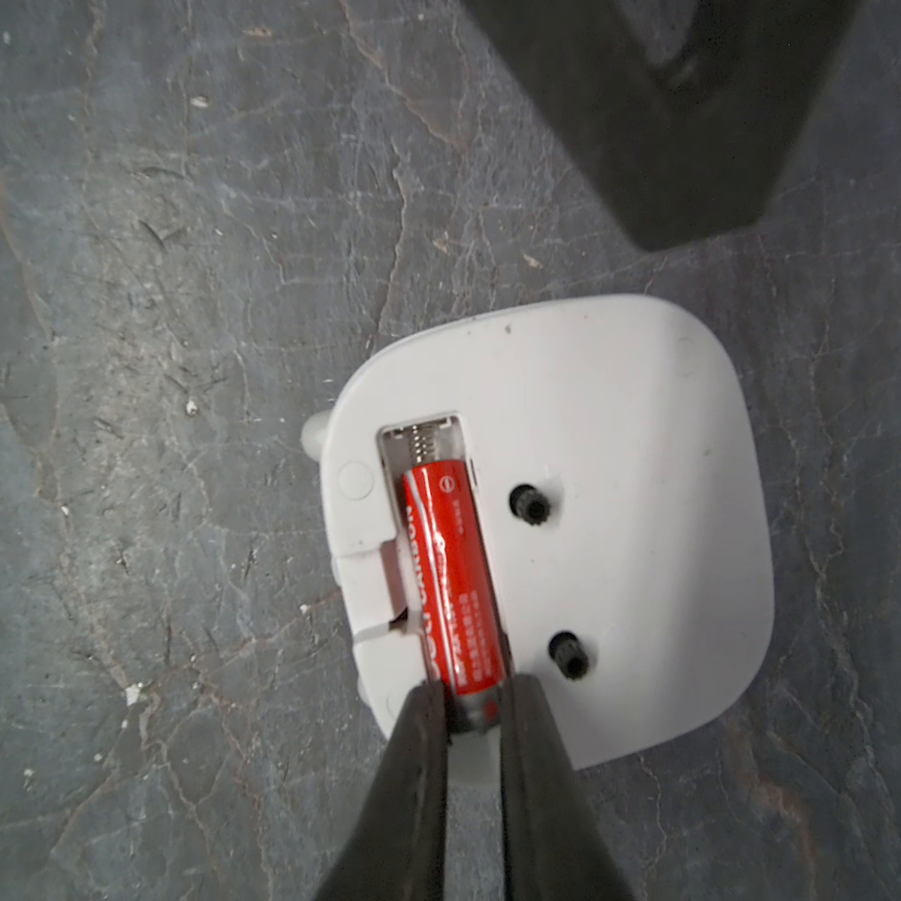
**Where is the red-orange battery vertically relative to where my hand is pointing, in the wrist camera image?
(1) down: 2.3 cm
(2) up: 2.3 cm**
2

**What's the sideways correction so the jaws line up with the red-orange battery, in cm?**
Left: 0.5 cm.

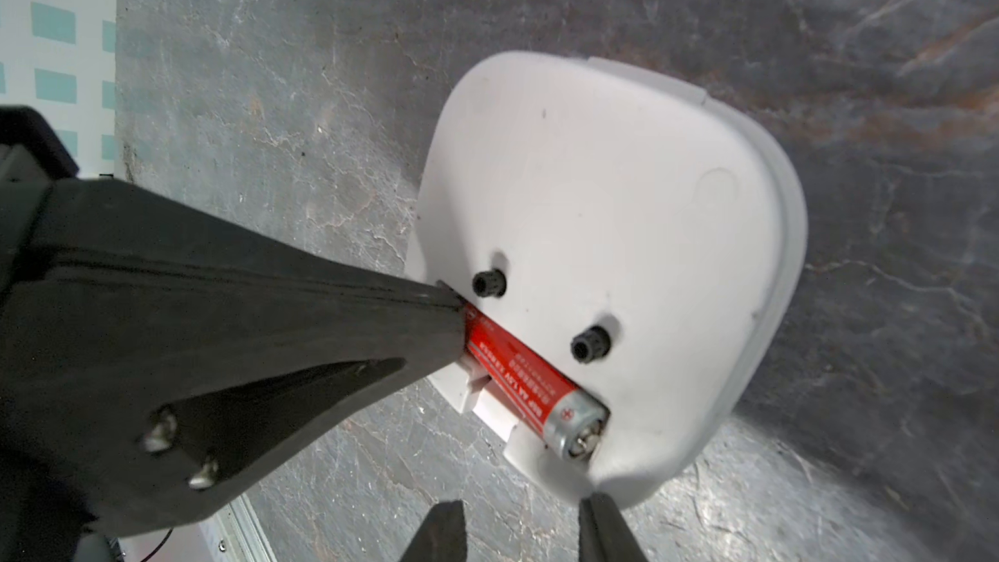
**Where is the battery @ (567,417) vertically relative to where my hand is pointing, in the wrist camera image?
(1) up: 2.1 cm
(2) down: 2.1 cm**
1

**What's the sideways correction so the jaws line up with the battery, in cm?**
Right: 0.9 cm.

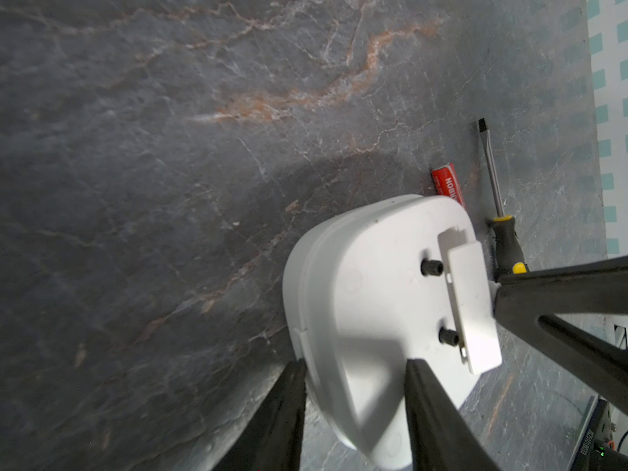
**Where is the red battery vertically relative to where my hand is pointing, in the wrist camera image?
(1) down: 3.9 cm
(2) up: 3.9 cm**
2

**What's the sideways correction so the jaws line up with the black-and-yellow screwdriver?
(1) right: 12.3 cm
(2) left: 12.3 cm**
1

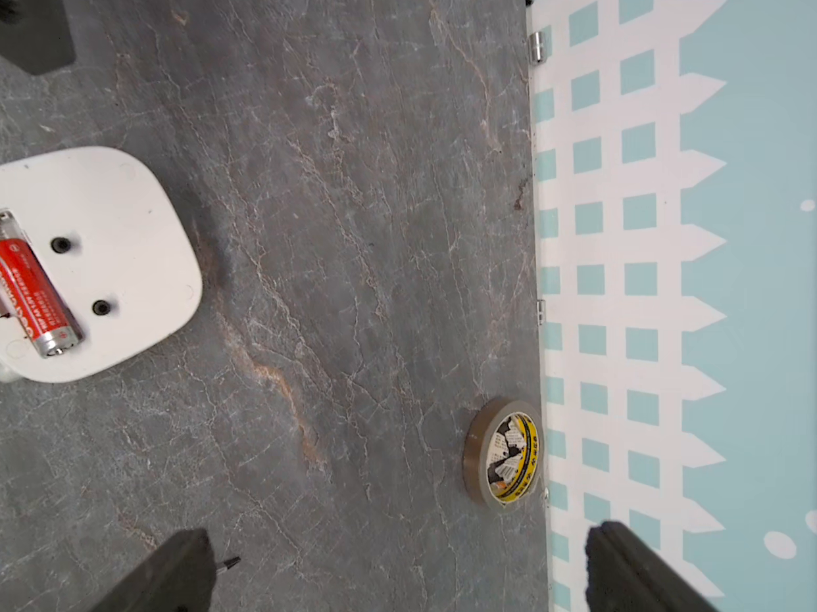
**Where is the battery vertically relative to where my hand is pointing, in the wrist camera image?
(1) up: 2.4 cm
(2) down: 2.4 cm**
1

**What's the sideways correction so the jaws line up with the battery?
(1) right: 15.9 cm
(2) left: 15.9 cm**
2

